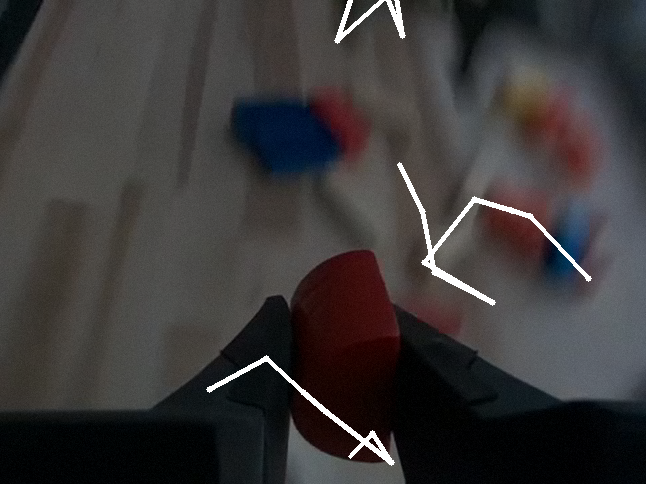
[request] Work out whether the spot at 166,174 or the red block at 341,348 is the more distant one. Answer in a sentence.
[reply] The spot at 166,174 is more distant.
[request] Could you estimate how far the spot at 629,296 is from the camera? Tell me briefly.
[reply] 460 mm, roughly.
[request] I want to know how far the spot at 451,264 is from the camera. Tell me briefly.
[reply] About 388 mm from the camera.
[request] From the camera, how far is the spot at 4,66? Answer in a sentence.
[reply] I'd estimate 310 mm.
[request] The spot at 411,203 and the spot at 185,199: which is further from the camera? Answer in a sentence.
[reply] The spot at 411,203 is more distant.
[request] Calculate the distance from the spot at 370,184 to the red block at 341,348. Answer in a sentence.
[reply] The distance is about 324 mm.
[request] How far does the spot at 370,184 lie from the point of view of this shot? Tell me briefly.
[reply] Around 397 mm.
